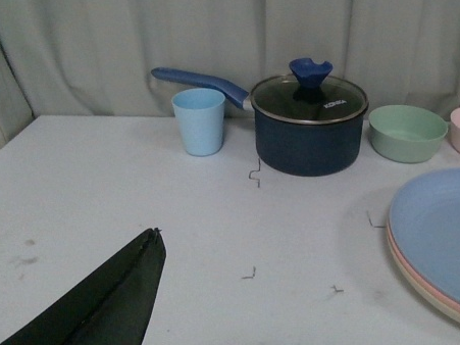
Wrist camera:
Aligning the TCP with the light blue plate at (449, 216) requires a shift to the right.
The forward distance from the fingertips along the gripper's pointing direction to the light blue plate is 298 mm.
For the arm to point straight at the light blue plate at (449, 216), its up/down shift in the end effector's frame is 244 mm down.
